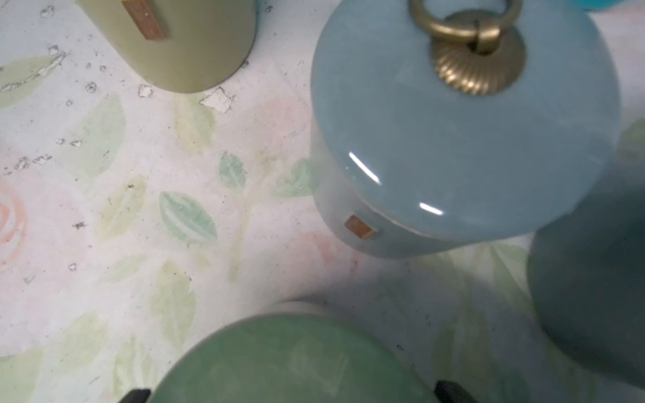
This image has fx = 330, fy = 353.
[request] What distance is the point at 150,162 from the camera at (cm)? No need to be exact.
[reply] Around 17 cm
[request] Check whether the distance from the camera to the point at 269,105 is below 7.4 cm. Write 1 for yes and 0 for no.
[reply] 0
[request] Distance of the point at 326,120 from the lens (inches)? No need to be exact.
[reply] Around 3 in
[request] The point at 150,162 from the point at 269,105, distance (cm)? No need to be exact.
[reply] Around 7 cm
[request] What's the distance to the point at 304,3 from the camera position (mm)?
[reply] Around 196 mm
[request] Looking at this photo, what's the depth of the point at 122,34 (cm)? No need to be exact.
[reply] Around 13 cm
